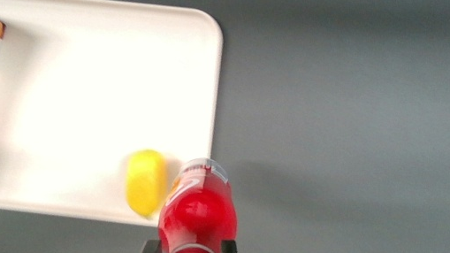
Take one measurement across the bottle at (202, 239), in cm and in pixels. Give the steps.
Real span ≈ 4.3 cm
Endpoints: (160, 239), (234, 239)
Apparent span = 234 − 160 = 74 px
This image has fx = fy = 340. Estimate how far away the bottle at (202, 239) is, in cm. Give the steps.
Distance from the camera = focal length × real span ÷ apparent span = 340 × 4.3 ÷ 74 = 19.8 cm
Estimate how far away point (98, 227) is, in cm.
44.5
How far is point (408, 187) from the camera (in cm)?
43.1
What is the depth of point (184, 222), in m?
0.186
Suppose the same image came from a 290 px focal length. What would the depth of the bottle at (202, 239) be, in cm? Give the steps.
Distance from the camera = focal length × real span ÷ apparent span = 290 × 4.3 ÷ 74 = 16.9 cm
